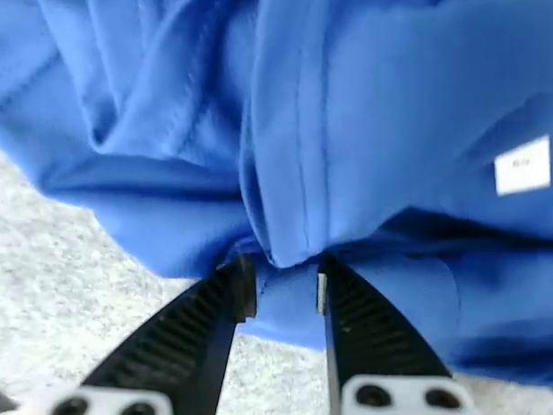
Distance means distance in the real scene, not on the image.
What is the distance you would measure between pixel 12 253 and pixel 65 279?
0.022m

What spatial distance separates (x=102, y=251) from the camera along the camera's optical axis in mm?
156

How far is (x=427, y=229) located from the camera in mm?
142

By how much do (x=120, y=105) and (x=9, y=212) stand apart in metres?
0.071

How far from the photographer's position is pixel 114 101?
10.8cm

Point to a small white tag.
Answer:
(522, 165)

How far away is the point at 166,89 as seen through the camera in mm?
103

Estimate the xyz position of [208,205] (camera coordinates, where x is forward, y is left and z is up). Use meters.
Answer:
(0.129, 0.022, 0.001)

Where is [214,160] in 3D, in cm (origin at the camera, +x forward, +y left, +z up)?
(11.8, 1.8, 1.4)

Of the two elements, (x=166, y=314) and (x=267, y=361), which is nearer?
(x=166, y=314)

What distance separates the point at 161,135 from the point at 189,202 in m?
0.026

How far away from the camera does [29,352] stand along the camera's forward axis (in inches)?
7.41

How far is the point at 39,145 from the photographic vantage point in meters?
0.116

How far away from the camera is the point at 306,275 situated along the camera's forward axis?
13.8 centimetres

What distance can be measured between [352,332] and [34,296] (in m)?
0.139

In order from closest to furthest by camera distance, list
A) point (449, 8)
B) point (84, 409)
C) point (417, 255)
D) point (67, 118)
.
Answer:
point (84, 409), point (449, 8), point (67, 118), point (417, 255)

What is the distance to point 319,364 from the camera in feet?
0.657

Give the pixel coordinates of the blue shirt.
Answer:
(370,109)

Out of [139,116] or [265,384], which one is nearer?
[139,116]
